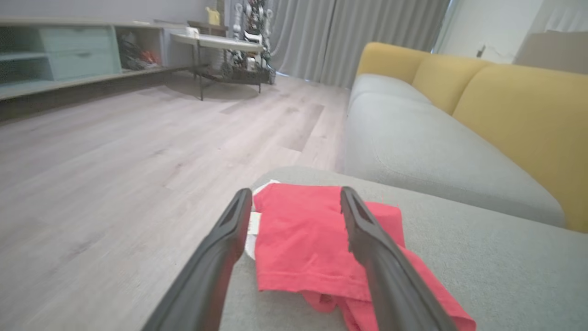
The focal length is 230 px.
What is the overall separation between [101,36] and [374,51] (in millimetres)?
2282

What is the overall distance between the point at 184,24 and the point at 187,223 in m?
2.31

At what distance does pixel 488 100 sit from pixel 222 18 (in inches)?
105.84

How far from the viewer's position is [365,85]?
5.496 ft

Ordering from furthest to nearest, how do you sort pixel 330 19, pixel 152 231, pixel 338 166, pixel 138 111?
1. pixel 330 19
2. pixel 138 111
3. pixel 338 166
4. pixel 152 231

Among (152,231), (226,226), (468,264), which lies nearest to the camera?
(226,226)

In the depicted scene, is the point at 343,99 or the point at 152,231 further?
the point at 343,99

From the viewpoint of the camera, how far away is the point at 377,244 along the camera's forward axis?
0.234ft

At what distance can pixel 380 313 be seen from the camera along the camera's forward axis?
6.2 centimetres

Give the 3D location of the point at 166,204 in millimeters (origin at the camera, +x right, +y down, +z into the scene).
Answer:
(-451, 154, 809)

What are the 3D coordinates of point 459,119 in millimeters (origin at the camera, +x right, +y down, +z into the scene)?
(964, -245, 1258)

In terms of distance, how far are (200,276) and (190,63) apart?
245.7 cm

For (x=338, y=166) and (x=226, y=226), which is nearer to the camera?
(x=226, y=226)

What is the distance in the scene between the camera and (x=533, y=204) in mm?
542

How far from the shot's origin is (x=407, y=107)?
1.11 metres

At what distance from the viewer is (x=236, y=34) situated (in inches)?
90.80

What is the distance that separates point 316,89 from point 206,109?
4.966 ft

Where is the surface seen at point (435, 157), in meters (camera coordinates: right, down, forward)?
(0.410, -0.014, 0.631)

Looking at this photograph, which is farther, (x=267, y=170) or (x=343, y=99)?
(x=343, y=99)

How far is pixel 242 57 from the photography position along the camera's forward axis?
2.49m

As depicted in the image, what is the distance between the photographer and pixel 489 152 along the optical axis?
73.6cm

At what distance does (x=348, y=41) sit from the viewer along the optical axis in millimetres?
2921

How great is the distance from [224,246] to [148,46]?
228.5 centimetres
